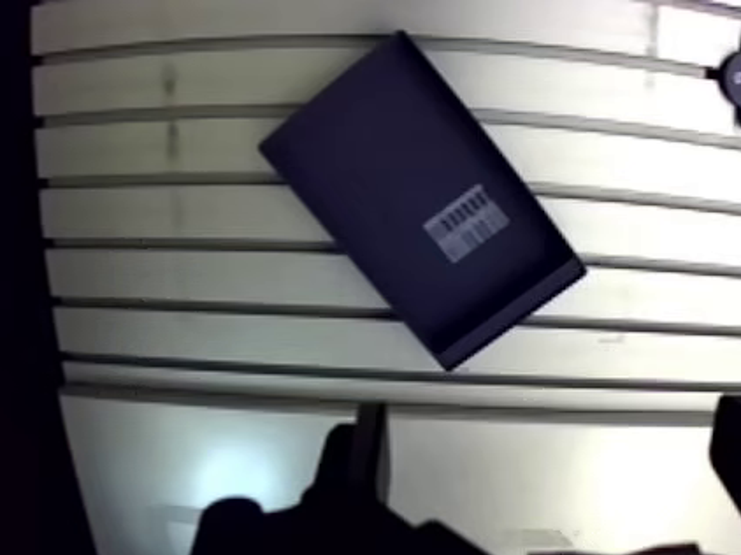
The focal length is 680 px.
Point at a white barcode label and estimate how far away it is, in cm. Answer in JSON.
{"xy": [469, 220], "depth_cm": 47.2}
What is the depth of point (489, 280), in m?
0.49
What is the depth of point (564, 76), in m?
0.44
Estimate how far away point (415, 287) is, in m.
0.49
